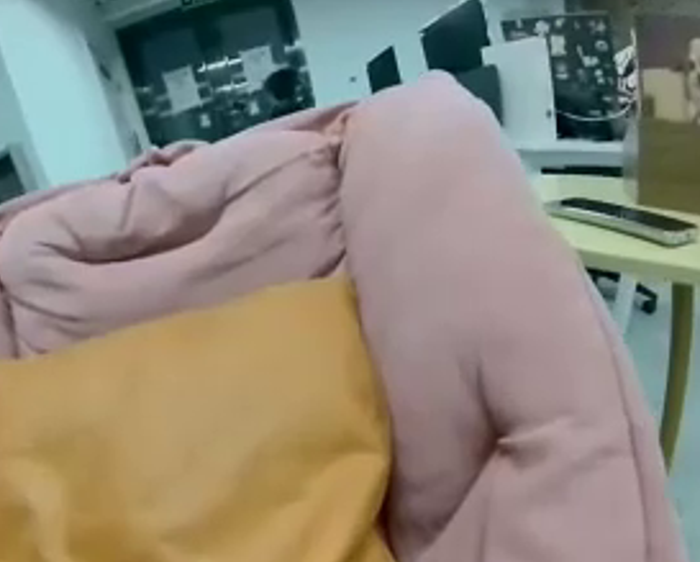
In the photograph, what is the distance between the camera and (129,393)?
22.2cm

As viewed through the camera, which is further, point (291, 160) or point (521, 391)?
point (291, 160)

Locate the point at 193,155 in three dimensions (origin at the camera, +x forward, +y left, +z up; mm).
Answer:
(356, 137, 124)

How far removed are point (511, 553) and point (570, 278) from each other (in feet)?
0.544

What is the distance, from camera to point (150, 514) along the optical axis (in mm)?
166

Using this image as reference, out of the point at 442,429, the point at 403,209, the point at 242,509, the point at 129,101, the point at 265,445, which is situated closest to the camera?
the point at 242,509

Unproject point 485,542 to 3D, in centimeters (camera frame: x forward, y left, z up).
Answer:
(19.3, -8.7, -13.8)

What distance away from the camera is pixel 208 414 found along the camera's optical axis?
21.7cm

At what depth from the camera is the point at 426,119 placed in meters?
0.345

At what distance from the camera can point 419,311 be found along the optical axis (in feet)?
0.918

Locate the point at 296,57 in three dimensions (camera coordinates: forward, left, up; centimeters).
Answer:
(418.1, 43.7, 238.3)

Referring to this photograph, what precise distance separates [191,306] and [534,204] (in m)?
0.275

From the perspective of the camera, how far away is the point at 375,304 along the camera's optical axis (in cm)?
30.9

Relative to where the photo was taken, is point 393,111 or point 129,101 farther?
point 129,101

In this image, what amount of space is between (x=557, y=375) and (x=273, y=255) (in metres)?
0.233

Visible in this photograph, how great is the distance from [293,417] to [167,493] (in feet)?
0.293

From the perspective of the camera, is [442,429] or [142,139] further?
[142,139]

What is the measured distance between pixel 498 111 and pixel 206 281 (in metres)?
1.371

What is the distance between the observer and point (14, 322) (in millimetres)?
307

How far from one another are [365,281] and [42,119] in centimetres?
245.9

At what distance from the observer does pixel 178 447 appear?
7.80 inches

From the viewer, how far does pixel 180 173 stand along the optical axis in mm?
340

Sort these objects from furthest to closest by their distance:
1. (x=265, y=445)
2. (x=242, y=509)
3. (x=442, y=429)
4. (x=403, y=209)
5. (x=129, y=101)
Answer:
(x=129, y=101), (x=403, y=209), (x=442, y=429), (x=265, y=445), (x=242, y=509)
